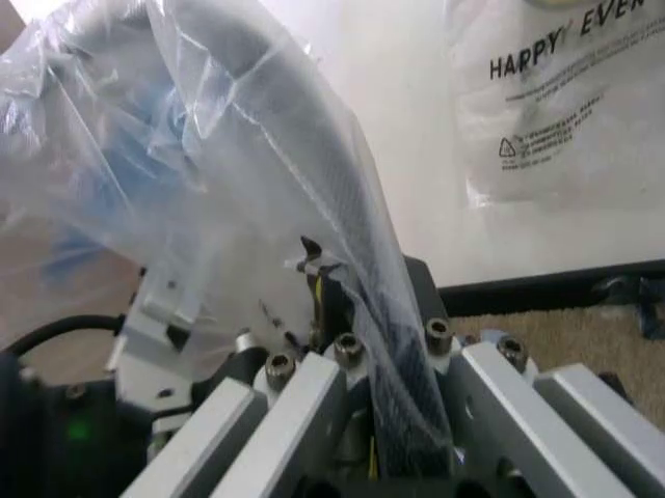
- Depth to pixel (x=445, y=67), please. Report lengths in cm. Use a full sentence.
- Looking through the camera, pixel (x=445, y=67) is about 40.1 cm away.
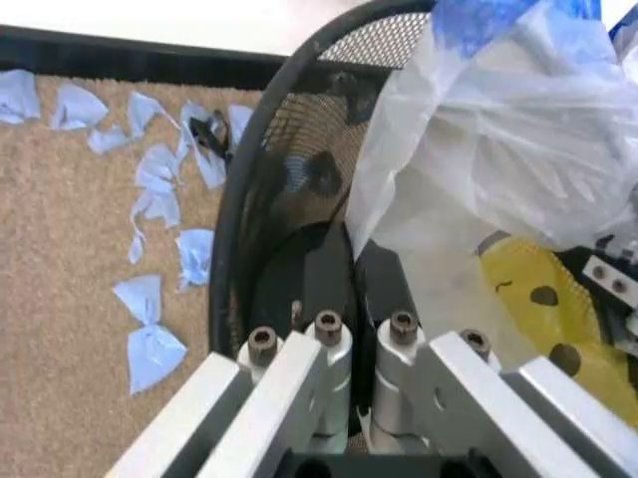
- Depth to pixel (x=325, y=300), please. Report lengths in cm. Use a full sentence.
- Looking through the camera, pixel (x=325, y=300) is about 10.3 cm away.
